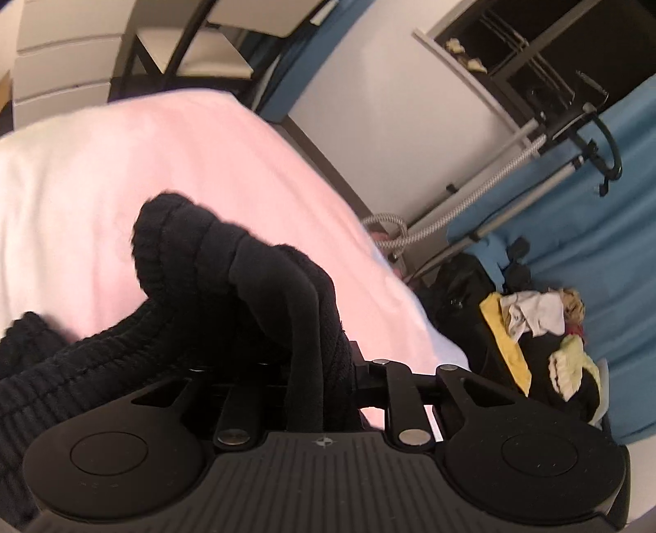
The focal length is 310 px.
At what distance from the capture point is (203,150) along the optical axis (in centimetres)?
23.0

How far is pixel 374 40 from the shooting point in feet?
3.432

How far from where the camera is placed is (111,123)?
0.193 m

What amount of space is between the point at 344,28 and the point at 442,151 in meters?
0.711

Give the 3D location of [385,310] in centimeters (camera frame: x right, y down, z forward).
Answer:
(5.3, 2.8, 26.0)

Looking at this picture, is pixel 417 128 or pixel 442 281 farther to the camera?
pixel 417 128

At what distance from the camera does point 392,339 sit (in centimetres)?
24.9

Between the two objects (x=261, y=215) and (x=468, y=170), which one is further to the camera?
(x=468, y=170)

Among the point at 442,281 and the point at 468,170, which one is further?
the point at 468,170

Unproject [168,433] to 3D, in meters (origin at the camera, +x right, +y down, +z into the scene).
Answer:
(-0.035, 0.036, 0.058)

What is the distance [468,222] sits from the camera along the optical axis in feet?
2.960

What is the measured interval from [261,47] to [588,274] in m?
1.792

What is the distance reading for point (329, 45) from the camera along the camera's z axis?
43.97 inches

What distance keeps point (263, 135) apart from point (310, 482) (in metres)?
0.296

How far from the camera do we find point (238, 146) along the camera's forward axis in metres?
0.253

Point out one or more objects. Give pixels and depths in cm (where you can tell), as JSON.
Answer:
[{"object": "black ribbed knit garment", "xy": [230, 262]}, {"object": "steamer stand", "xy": [492, 180]}, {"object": "pale pink bedsheet", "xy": [143, 163], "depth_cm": 19.3}]

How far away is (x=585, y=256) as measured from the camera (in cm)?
88.8

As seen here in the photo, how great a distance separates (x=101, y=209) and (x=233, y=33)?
1.520 m
